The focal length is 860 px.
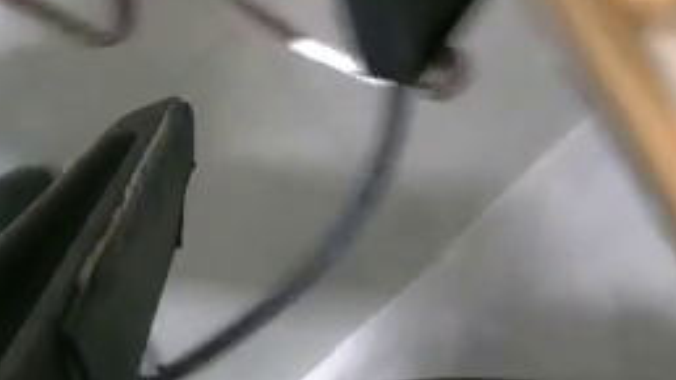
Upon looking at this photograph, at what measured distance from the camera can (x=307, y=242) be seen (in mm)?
859

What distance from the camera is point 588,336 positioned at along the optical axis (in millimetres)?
813

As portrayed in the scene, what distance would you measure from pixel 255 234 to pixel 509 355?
281mm

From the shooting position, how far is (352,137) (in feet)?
2.605

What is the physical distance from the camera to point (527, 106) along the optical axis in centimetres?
84.2

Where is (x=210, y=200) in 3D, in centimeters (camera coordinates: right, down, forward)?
(-10.8, 0.8, 78.7)

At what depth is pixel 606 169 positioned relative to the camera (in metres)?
0.868

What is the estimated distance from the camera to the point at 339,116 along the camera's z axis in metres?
0.773

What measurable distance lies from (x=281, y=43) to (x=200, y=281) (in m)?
0.258

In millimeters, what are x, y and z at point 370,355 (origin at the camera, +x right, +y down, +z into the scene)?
(41, 180, 957)

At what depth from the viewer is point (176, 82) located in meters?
0.692

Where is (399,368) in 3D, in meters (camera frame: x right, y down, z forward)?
(0.070, 0.190, 0.927)

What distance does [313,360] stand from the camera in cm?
96.0

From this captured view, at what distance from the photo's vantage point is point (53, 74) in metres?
0.654

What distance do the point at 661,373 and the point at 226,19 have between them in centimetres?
48.7
